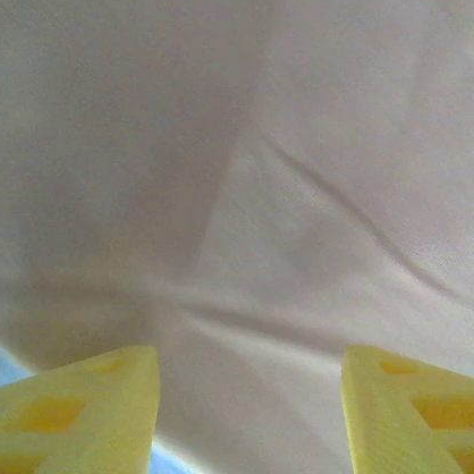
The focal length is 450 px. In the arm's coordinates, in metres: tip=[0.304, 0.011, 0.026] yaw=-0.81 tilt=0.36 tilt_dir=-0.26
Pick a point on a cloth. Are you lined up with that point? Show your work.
Cloth: pixel (329, 157)
Spot straight below the gripper: (230, 332)
Error right in the picture: about 0.024 m
Error up in the picture: about 0.041 m
Picture right, in the arm's axes = (cos(yaw), sin(yaw)) = (cos(-0.81), sin(-0.81)) = (0.689, -0.724)
Picture up, in the arm's axes = (-sin(yaw), cos(yaw)) = (0.724, 0.689)
Move = error right * picture right + error up * picture up = 0.024 * (0.689, -0.724) + 0.041 * (0.724, 0.689) = (0.046, 0.011) m
Goal = tip + move = (0.304, 0.011) + (0.046, 0.011) = (0.350, 0.022) m
Distance to move = sqrt(0.046^2 + 0.011^2) = 0.047 m
Lined up (within 0.02 m)? 0.047 >= 0.02, so no
